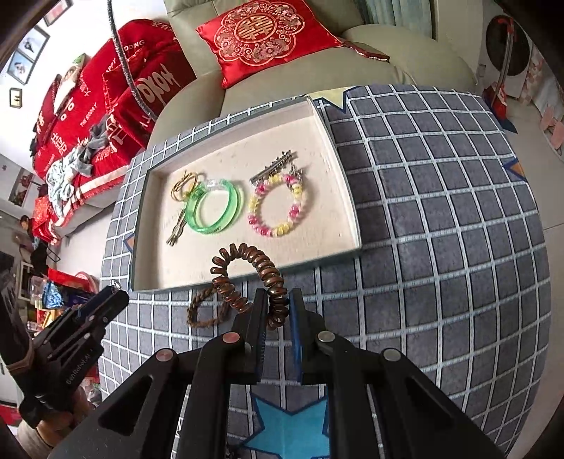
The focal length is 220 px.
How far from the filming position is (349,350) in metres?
0.07

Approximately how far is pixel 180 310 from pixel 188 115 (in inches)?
20.84

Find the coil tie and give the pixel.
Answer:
(247,279)

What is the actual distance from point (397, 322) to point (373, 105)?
273mm

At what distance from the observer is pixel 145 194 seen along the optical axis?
1.005 feet

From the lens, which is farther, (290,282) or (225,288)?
(290,282)

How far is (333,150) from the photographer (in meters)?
0.21

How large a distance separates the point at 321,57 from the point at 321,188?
510 millimetres

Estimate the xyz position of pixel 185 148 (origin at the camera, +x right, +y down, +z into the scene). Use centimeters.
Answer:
(-14.0, -14.2, 29.1)

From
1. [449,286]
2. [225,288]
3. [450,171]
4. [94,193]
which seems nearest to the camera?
[225,288]

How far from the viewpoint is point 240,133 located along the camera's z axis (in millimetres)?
283

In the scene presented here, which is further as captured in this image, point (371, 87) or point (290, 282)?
point (371, 87)

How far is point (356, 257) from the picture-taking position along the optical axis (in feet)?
0.63

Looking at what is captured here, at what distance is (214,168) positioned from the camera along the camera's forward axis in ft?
0.96

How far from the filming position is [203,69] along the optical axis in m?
0.69

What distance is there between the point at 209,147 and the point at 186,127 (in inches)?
11.18

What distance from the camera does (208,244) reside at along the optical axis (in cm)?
25.7

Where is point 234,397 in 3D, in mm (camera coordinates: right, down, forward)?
(-46, 174, 194)
